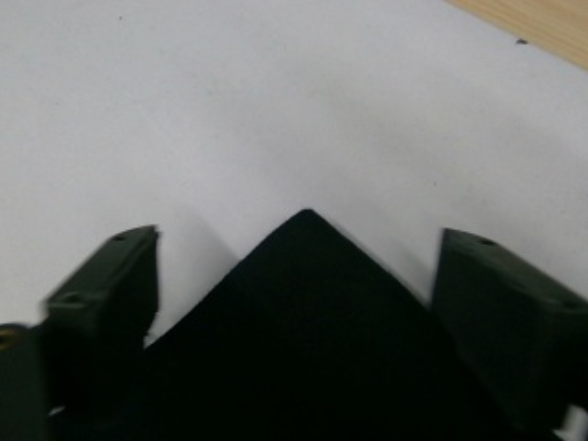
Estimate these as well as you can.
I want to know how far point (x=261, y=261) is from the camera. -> ~4.4 inches
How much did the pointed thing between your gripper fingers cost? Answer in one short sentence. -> I can't tell its price from a photo.
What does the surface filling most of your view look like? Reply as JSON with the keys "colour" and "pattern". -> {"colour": "white", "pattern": "plain"}
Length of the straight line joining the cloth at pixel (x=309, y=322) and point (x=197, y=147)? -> ~2.7 inches
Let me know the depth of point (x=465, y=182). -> ~4.8 inches
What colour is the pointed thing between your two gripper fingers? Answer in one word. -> Black
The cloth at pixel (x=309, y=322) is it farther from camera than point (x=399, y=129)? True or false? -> false
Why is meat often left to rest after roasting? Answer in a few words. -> So it keeps its juices
